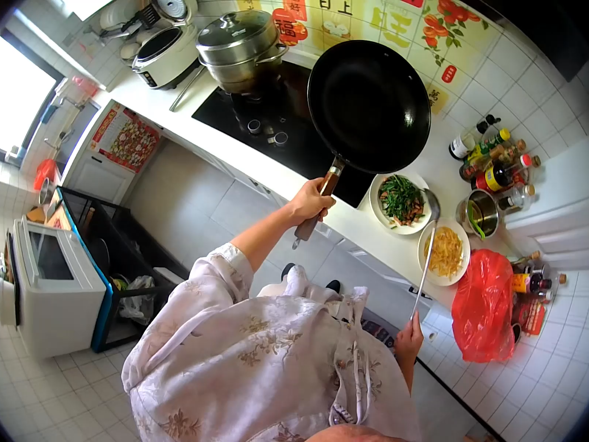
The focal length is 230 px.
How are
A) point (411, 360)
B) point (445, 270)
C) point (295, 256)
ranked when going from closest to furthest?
point (411, 360) → point (445, 270) → point (295, 256)

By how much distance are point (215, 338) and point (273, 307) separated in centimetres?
10.7

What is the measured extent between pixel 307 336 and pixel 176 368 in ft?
0.542

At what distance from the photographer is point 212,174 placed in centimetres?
151.4

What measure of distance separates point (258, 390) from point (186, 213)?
159.1 cm

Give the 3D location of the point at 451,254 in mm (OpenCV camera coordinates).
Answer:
(491, 100, 580)

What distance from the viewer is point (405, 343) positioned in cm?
41.7

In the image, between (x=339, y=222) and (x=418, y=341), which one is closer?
(x=418, y=341)

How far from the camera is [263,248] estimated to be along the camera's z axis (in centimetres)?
41.8

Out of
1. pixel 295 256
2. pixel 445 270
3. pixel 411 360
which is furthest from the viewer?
pixel 295 256

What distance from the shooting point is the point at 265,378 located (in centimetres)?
18.2

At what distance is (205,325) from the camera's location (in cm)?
21.9

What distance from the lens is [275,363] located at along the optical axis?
0.201 m

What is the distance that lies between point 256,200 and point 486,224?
1.259 metres

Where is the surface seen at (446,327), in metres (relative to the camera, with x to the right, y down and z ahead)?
(0.859, 0.588, 0.957)

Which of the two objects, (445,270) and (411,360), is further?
(445,270)

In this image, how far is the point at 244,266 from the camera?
1.281 ft

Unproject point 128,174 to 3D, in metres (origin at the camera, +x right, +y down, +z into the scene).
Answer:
(-1.374, -0.400, 1.488)

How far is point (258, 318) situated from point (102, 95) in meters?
1.718

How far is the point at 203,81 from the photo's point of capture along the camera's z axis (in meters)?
0.814

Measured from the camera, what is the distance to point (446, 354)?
2.599 ft

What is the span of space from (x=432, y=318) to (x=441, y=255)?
0.851 m
